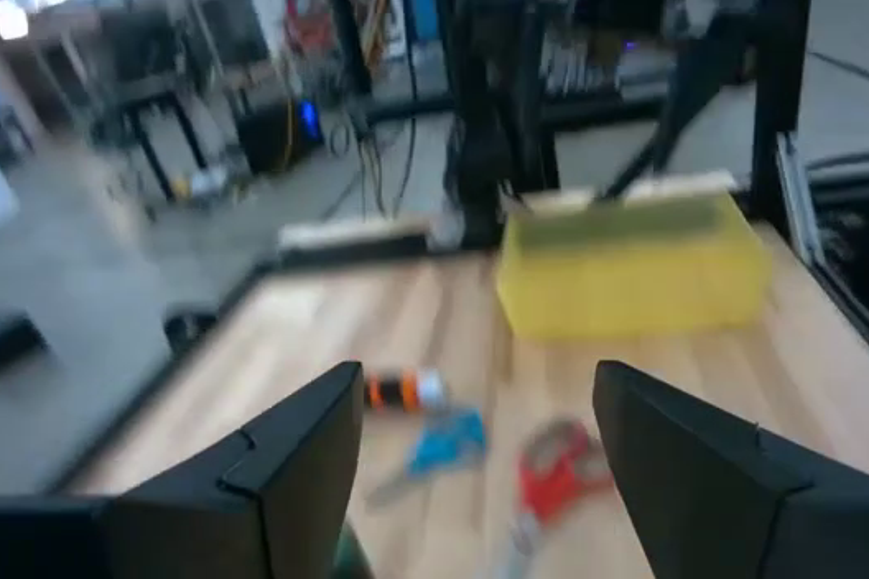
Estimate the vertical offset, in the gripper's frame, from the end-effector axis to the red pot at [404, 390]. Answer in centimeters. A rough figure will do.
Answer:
down by 20 centimeters
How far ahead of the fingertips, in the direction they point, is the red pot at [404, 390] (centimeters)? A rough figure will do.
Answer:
34 centimeters
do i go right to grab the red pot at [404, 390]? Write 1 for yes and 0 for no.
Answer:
0
